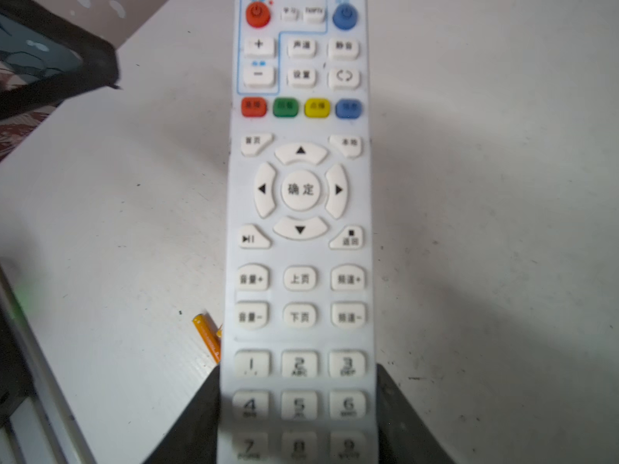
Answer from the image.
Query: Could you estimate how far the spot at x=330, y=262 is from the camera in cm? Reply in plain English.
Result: The depth is 8.1 centimeters.
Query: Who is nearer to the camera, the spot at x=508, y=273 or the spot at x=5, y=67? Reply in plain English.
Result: The spot at x=508, y=273 is closest.
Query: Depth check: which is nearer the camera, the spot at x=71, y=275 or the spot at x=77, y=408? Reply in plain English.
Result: Pretty sure it's the spot at x=77, y=408.
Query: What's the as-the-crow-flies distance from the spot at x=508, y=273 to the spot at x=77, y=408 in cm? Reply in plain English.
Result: It comes to 37.0 centimeters.
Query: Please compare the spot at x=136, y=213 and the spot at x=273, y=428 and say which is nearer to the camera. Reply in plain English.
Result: The spot at x=273, y=428 is closer to the camera.
